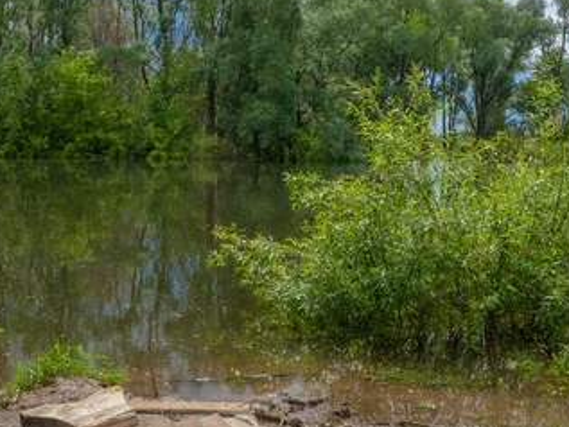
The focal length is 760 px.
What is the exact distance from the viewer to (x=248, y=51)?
3934 centimetres

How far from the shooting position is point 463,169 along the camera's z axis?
8.50 meters

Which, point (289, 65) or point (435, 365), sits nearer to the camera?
point (435, 365)

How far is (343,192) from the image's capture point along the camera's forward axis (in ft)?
28.7

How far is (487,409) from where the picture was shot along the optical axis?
654cm

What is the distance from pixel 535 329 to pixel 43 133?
1470 inches

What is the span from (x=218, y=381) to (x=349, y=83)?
157 inches

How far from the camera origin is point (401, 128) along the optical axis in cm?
827

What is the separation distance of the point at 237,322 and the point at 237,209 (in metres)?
11.4

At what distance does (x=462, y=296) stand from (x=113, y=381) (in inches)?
140

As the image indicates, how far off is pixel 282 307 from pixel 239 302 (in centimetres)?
204

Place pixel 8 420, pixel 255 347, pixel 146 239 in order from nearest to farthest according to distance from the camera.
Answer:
1. pixel 8 420
2. pixel 255 347
3. pixel 146 239

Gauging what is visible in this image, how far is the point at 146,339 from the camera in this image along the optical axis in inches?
363

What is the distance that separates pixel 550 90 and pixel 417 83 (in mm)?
1520

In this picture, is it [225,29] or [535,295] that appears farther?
[225,29]

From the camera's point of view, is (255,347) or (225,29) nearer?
(255,347)

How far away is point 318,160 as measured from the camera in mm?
40435

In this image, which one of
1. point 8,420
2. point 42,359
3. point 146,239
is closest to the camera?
point 8,420

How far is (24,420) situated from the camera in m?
5.13

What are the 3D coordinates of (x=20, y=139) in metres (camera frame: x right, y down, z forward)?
(-13.76, -3.96, 41.25)

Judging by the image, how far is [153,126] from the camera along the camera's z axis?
4283cm

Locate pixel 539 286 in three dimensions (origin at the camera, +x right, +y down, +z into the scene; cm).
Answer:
(261, 75, 767)

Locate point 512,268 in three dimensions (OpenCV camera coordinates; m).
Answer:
(2.32, 0.56, 7.65)
